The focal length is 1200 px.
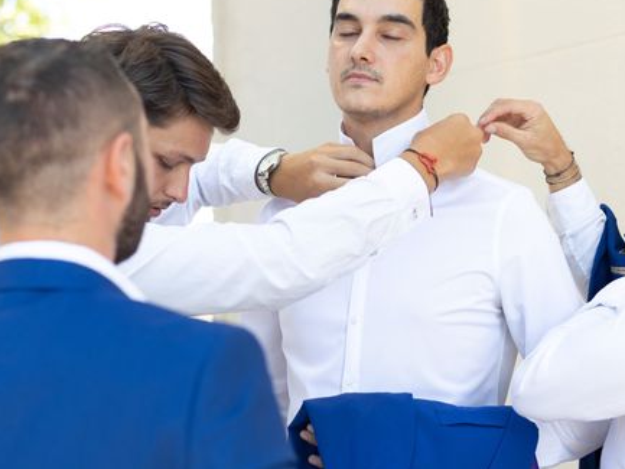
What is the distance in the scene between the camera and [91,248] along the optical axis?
1413mm

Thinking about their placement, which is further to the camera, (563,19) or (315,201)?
(563,19)

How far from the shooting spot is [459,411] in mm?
2288

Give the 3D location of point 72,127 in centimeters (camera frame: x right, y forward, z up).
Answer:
(-28, 138, 12)

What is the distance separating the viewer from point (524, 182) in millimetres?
4228

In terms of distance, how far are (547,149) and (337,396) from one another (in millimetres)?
698

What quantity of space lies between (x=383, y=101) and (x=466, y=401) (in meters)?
0.68

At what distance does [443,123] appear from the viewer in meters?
2.43

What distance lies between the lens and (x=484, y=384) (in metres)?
2.50

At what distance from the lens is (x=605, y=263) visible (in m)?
2.57

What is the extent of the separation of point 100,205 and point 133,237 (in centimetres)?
8

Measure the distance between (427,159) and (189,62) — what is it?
525mm

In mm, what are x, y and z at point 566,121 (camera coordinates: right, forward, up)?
(843, 3977, 374)

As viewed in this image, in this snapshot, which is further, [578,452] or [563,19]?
[563,19]

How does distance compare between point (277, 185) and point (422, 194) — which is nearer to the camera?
point (422, 194)

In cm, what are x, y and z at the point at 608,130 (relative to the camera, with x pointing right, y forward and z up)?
(94, 381, 33)

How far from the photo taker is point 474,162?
2448 millimetres

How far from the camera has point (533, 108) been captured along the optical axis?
8.20 feet

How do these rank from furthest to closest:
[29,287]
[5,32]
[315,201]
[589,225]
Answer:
[5,32] > [589,225] > [315,201] > [29,287]

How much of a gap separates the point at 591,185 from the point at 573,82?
36cm

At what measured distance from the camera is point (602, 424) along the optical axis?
2.38 m

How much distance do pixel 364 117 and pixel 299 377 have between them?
1.94 feet

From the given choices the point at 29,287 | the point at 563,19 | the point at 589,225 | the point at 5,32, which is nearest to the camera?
the point at 29,287
